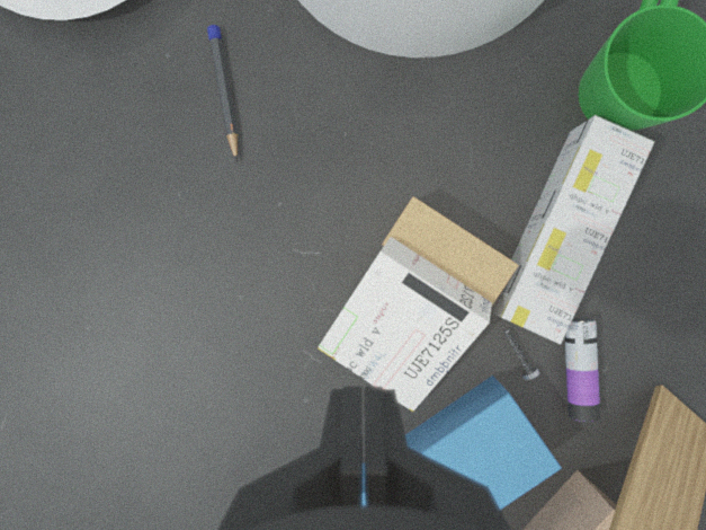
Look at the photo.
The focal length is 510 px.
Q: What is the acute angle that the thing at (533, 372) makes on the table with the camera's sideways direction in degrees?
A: 61 deg
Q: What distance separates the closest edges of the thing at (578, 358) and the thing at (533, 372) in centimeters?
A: 1.9 cm
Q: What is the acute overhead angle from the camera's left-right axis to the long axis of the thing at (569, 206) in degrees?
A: 66 deg
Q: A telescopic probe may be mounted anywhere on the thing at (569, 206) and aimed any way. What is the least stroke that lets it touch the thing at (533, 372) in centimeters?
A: 0.6 cm
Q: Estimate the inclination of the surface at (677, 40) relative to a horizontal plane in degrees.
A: 84 deg
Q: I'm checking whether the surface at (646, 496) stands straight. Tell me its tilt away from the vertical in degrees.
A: 55 deg
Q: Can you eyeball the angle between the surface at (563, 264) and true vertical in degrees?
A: 90 deg
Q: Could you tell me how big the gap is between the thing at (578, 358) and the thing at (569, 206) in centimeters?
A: 0.9 cm
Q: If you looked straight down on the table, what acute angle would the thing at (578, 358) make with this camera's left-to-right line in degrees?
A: 87 deg
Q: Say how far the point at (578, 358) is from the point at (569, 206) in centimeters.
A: 10.8 cm
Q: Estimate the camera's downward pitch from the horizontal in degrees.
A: 87 deg
